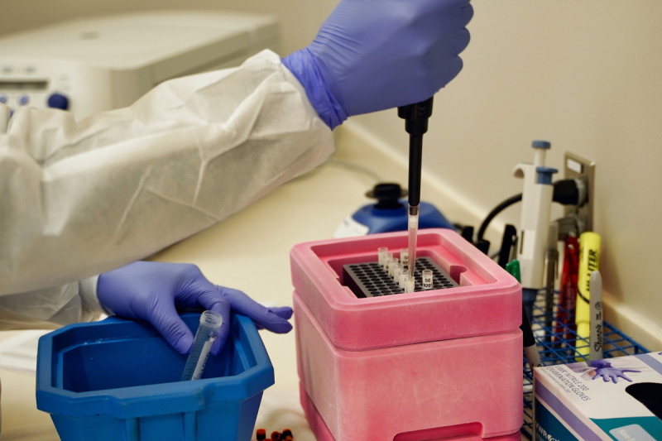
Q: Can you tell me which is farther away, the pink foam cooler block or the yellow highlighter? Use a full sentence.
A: Out of the pink foam cooler block and the yellow highlighter, the one further from the camera is the yellow highlighter.
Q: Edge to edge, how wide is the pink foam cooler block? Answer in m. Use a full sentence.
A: For the pink foam cooler block, the width is 0.175 metres.
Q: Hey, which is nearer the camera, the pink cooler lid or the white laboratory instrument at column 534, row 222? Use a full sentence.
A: Between the pink cooler lid and the white laboratory instrument at column 534, row 222, the one more in the foreground is the pink cooler lid.
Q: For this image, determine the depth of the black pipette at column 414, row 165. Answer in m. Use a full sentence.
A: In this image, the depth of the black pipette at column 414, row 165 is roughly 0.804 metres.
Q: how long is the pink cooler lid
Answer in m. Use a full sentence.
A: The estimate for the length of the pink cooler lid is 0.170 metres.
